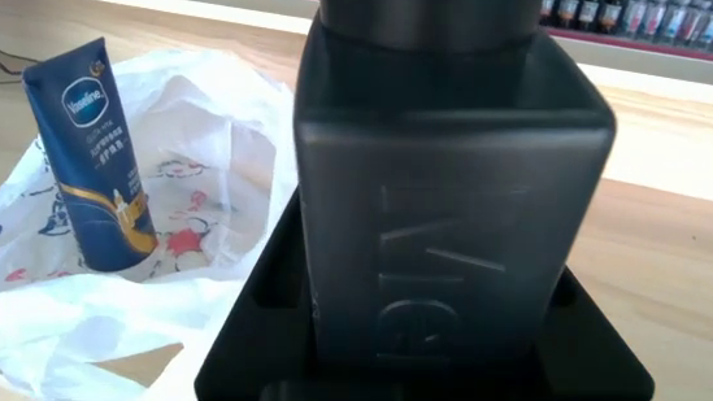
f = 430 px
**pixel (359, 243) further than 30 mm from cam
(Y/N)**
Y

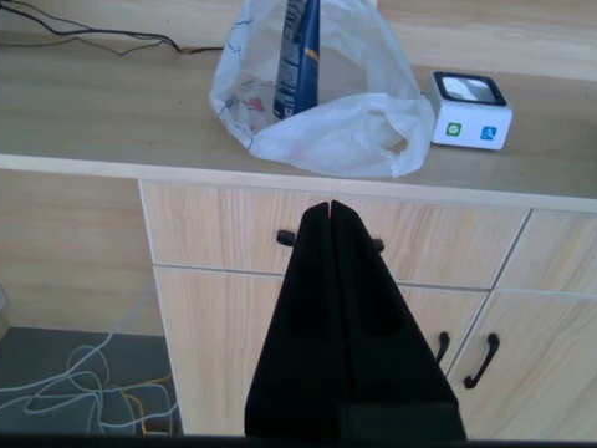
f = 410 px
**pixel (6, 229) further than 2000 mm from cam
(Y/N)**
N

